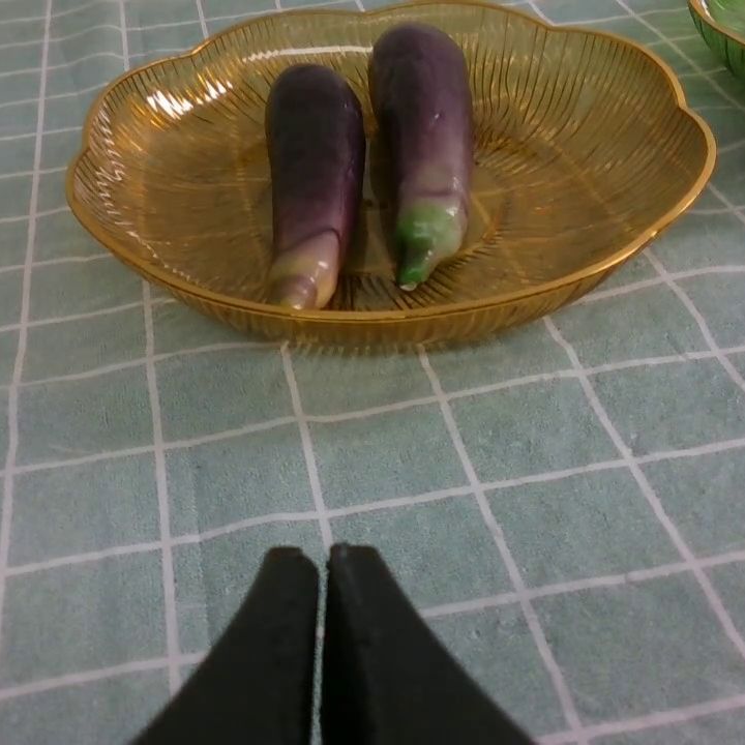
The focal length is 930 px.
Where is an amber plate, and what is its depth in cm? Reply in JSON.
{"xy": [593, 141], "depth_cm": 40.4}
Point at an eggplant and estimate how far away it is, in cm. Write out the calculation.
Location: (418, 63)
Endpoints: (389, 158), (474, 146)
Size in pixels = √((474 − 389)² + (158 − 146)²) = 86 px
True size ≈ 3.4 cm
Distance from the camera = focal length × true size / size in pixels = 930 × 3.4 / 86 = 36.8 cm
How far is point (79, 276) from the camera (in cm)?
37.6
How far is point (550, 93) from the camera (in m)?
0.42
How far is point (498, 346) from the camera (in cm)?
32.4
